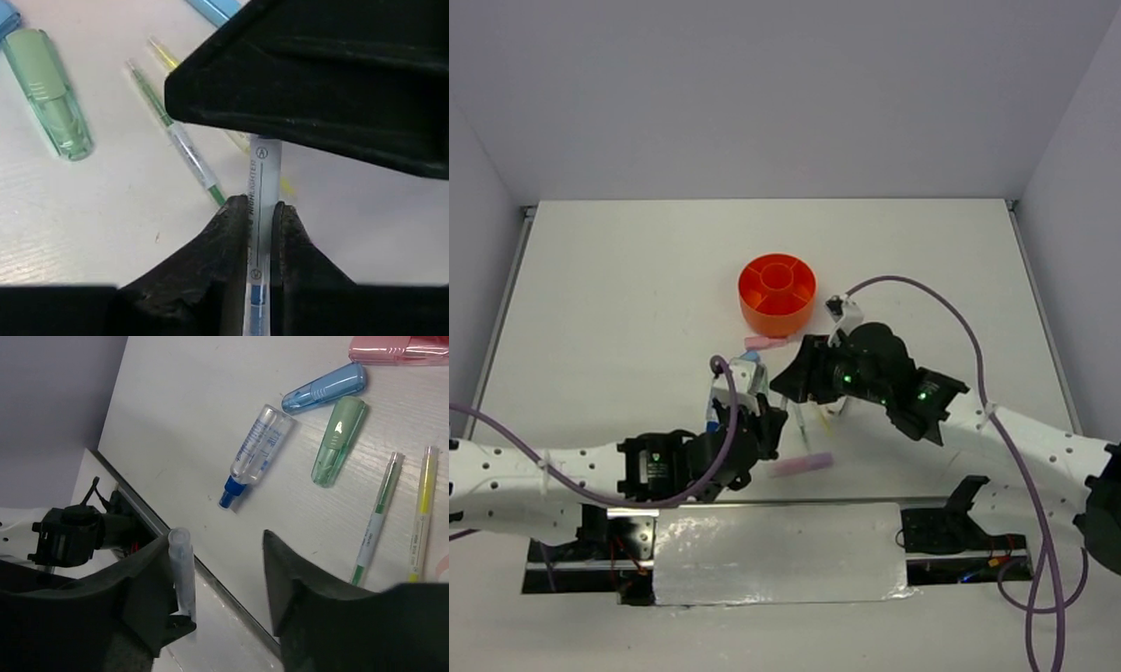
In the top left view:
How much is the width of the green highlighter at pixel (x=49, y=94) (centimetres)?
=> 2.6 centimetres.
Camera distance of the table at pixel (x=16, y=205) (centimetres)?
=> 26.5 centimetres.
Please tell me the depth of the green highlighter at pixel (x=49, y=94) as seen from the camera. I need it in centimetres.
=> 27.8 centimetres.
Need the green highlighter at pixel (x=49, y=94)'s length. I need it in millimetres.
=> 86 millimetres.
